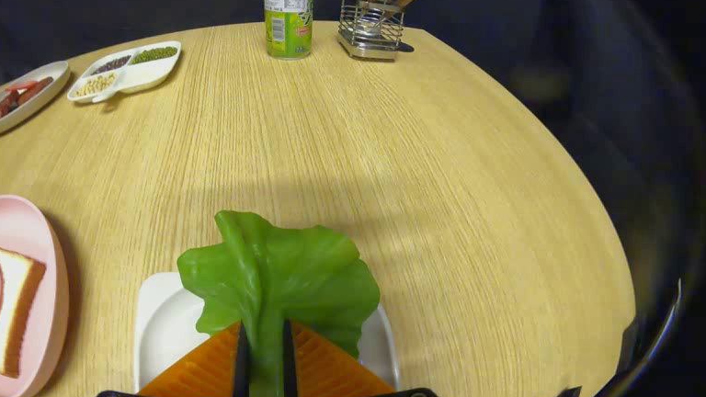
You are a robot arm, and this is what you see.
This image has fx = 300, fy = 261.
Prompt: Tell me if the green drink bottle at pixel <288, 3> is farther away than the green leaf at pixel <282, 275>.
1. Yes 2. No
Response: 1.

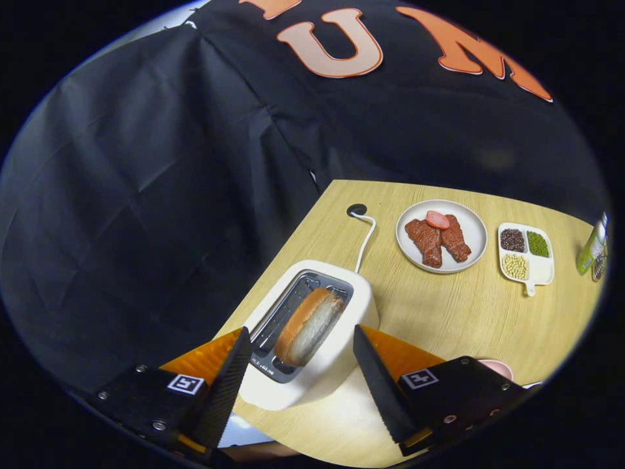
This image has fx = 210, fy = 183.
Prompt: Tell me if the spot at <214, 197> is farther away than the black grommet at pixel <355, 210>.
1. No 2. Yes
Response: 2.

